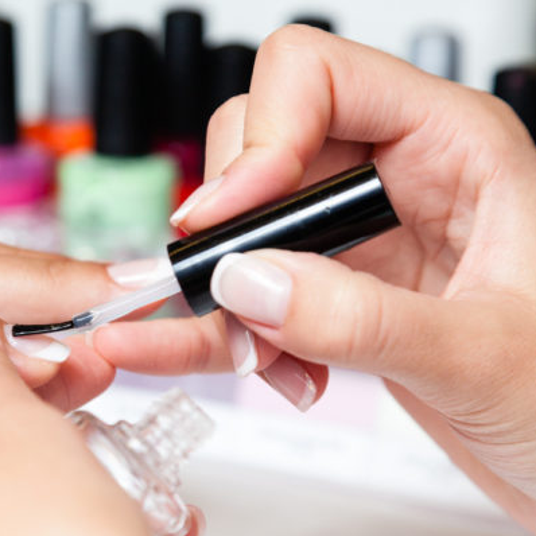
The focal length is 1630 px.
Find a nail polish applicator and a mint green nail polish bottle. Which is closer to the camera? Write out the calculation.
Nail polish applicator: pixel (252, 230), depth ≈ 27.2 cm
Mint green nail polish bottle: pixel (120, 163), depth ≈ 43.4 cm
Compare the depths: 27.2 < 43.4
Closer: nail polish applicator
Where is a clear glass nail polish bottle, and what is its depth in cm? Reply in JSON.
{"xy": [151, 458], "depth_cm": 26.5}
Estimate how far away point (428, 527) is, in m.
0.345
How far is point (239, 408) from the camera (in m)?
0.371
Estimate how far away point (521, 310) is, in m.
0.277
